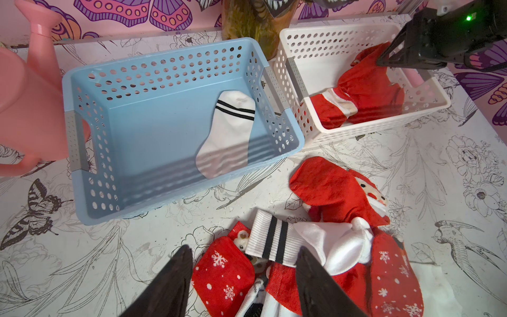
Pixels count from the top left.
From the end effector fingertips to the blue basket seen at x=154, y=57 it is 30.1 cm.
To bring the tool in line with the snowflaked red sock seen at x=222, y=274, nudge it left.
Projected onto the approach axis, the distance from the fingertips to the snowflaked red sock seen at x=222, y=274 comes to 8.6 cm.
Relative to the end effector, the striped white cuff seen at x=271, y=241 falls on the right.
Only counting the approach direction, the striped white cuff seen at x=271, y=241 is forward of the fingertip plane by 11.4 cm.
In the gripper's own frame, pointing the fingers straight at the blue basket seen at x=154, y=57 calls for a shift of 14.1 cm left and 9.0 cm up.
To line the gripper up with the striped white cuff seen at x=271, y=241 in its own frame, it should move 3.9 cm right and 13.1 cm down.
